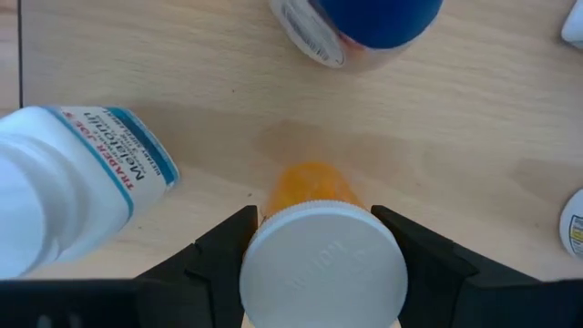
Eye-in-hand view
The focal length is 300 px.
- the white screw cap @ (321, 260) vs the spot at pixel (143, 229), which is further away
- That's the spot at pixel (143, 229).
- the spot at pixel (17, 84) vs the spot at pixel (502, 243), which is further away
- That's the spot at pixel (502, 243).
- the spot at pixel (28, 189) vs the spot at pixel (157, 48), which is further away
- That's the spot at pixel (157, 48).
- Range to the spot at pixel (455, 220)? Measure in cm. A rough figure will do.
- 17 centimeters or so.
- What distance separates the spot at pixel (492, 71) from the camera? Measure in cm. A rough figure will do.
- About 15 centimeters from the camera.
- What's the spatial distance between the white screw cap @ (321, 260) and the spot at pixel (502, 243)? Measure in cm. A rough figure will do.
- approx 15 centimeters
